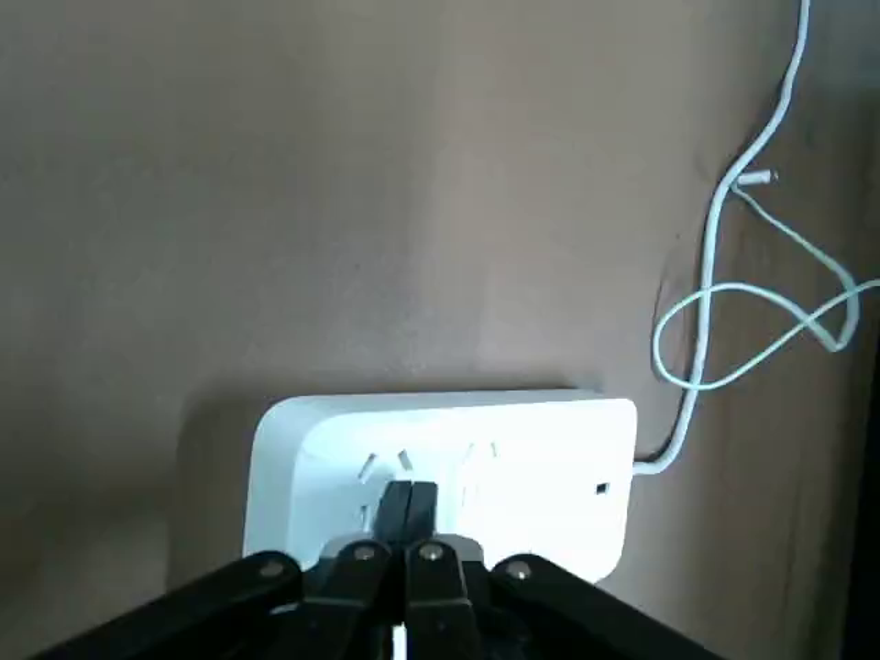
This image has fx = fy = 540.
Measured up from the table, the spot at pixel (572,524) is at three centimetres.
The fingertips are four centimetres off the table.
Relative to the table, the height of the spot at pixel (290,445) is two centimetres.
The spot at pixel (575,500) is three centimetres above the table.
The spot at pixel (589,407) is three centimetres above the table.
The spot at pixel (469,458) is three centimetres above the table.
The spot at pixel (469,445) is three centimetres above the table.
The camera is fifteen centimetres above the table.
